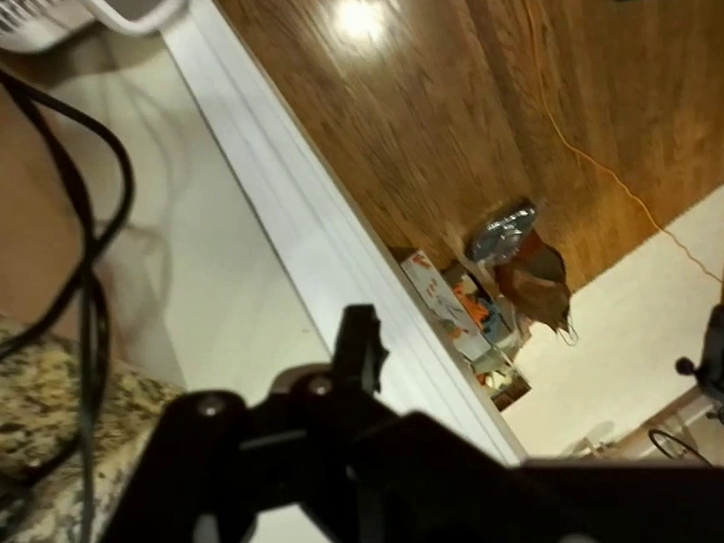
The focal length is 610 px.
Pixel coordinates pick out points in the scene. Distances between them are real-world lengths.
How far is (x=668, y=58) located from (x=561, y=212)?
67.6cm

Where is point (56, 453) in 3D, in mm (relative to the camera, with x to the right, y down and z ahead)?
(-220, 132, 470)

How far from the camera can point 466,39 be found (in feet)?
5.431

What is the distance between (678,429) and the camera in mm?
5026

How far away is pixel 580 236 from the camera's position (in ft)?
8.456

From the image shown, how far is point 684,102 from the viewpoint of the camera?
2.248 metres

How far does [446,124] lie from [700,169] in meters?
1.508

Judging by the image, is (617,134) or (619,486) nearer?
(619,486)

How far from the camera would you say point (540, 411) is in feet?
12.270

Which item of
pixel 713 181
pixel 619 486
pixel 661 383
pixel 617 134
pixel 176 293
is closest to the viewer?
pixel 619 486

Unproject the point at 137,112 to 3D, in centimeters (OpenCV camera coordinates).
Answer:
(-26.0, -18.7, 75.5)

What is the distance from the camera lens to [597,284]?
9.643 feet

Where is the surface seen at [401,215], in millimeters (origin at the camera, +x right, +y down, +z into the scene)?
(132, -186, 2014)

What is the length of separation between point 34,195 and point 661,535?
0.602 metres

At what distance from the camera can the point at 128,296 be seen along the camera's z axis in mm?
615

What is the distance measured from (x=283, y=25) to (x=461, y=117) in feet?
2.072

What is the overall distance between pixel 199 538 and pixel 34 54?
0.915 metres

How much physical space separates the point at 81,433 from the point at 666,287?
350.8cm

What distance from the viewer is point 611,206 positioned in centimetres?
252.9

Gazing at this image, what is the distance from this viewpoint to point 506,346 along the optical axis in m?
2.477

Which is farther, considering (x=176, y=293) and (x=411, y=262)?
(x=411, y=262)

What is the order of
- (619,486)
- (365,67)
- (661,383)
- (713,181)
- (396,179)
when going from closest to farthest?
(619,486) → (365,67) → (396,179) → (713,181) → (661,383)

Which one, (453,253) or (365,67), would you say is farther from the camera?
(453,253)
